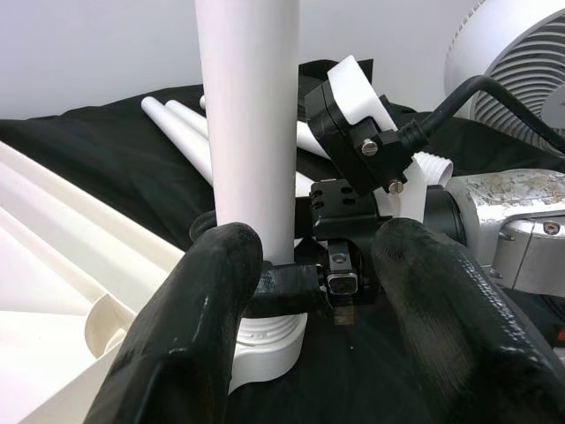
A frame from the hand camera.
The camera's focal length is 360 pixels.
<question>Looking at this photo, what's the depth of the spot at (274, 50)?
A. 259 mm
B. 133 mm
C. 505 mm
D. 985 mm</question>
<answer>B</answer>
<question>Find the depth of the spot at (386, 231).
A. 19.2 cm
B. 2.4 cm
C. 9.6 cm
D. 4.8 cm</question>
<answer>C</answer>
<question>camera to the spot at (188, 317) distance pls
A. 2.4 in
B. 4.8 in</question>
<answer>A</answer>
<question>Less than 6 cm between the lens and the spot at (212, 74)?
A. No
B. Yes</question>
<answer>A</answer>
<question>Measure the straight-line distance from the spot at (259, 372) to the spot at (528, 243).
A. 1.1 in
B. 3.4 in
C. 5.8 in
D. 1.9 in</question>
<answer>C</answer>
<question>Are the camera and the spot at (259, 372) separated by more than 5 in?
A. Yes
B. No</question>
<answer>A</answer>
